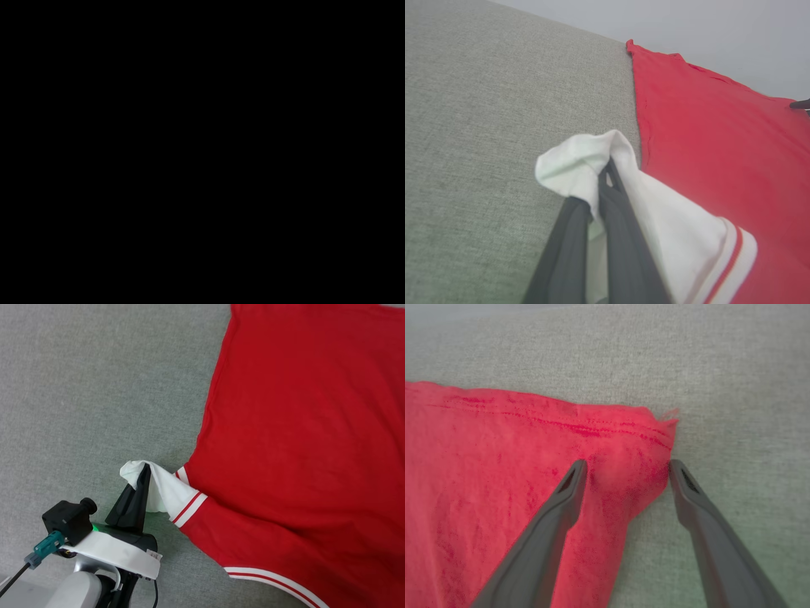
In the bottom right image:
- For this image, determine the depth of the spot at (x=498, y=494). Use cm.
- 14.7 cm
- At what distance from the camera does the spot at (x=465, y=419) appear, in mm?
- 172 mm
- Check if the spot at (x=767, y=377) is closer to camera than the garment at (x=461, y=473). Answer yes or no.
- Yes
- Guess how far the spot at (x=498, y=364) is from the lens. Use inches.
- 7.1 in
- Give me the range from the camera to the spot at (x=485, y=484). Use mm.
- 152 mm
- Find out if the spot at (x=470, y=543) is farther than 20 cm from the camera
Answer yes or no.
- No
